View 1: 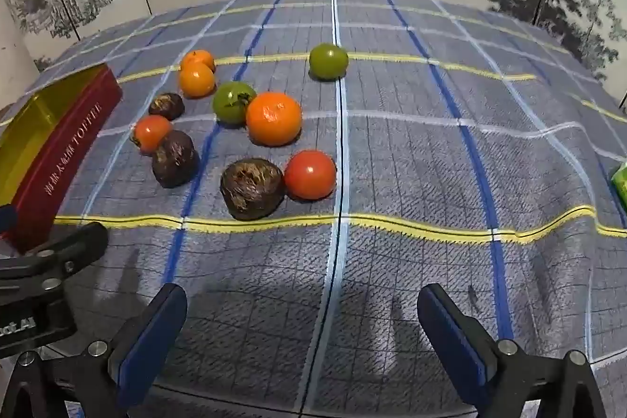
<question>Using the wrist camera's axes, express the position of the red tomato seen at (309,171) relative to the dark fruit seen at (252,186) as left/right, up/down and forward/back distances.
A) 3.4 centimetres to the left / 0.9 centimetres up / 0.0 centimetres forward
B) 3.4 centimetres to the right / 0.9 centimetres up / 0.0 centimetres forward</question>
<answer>B) 3.4 centimetres to the right / 0.9 centimetres up / 0.0 centimetres forward</answer>
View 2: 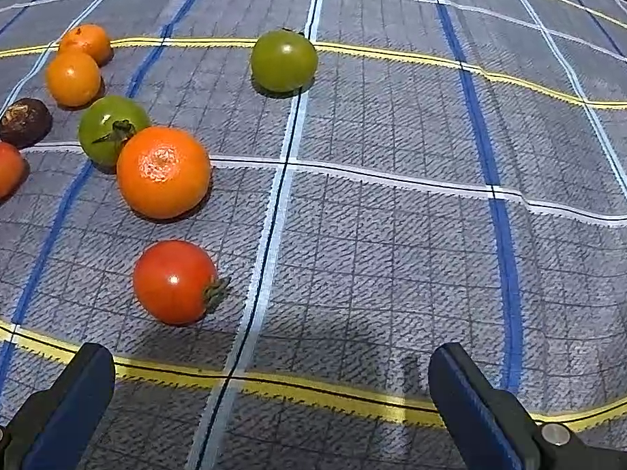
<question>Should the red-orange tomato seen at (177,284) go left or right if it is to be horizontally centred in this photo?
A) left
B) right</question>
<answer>B) right</answer>
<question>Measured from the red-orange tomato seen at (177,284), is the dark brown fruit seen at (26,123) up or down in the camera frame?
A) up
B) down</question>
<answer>A) up</answer>
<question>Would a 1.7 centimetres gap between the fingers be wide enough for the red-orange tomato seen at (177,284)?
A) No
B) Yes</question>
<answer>A) No</answer>
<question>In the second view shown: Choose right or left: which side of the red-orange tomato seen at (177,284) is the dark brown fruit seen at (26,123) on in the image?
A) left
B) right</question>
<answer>A) left</answer>
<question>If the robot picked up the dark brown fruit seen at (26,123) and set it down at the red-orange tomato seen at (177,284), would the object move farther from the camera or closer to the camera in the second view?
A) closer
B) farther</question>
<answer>A) closer</answer>
